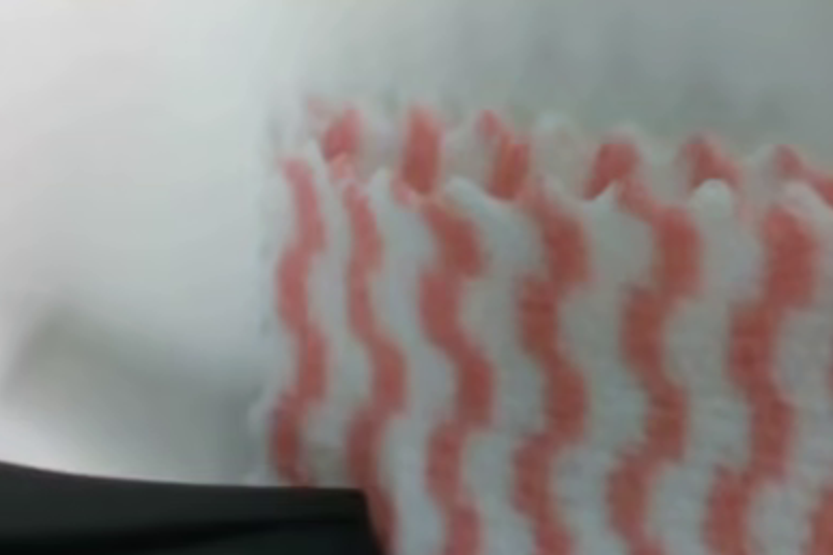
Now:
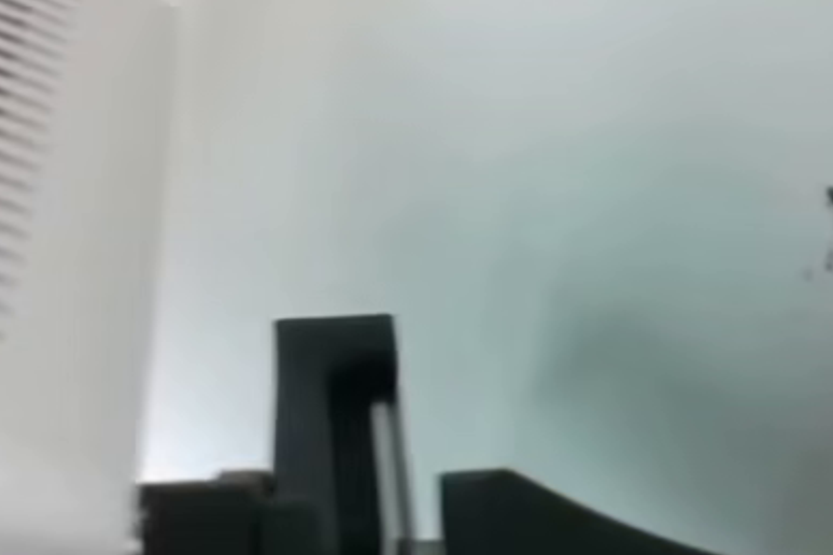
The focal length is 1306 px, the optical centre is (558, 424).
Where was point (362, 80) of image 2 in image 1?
out of view
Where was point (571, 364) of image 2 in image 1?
[101, 356]
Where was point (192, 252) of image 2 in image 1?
out of view
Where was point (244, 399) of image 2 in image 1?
out of view
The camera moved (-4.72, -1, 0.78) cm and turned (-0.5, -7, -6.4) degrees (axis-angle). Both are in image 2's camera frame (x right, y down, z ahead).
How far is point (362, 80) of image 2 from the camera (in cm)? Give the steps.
Match in image 1: out of view, so can't triangulate
Depth ≈ 22.7 cm
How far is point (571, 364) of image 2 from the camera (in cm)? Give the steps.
Match in image 1: (101, 356)
Lens distortion: small
With the camera's turn undone = (101, 356) rotated by (0.5, 7, 6.4) degrees = (284, 307)
Disparity in x = 284 − 571 = -287 px
Pixels from centre = 284 − 558 = -274 px
Depth = (focal length × move right − pixels from centre × move ahead) ÷ disparity = (1306 × (-4.72) − (-274) × 0.78) ÷ (-287) = (-6164.32 − (-213.72)) ÷ (-287) = -5950.6 ÷ (-287) = 20.7 cm
